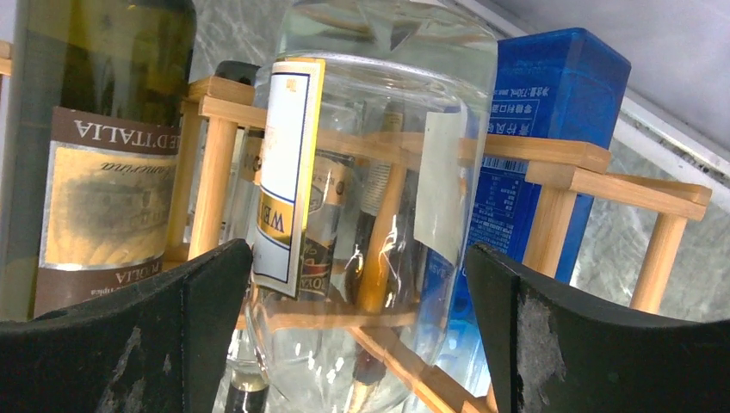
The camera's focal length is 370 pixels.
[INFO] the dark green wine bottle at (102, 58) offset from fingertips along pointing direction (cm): 7.4
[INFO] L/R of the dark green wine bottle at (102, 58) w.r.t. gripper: left
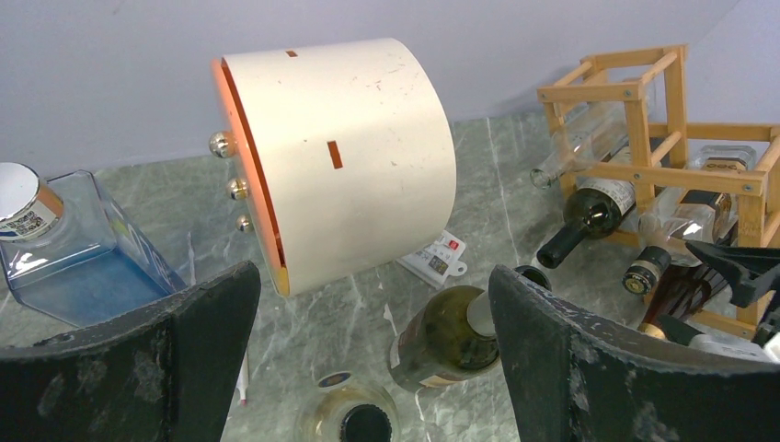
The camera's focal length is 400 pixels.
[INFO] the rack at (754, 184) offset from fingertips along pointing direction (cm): 20.2
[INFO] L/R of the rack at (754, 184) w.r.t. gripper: right
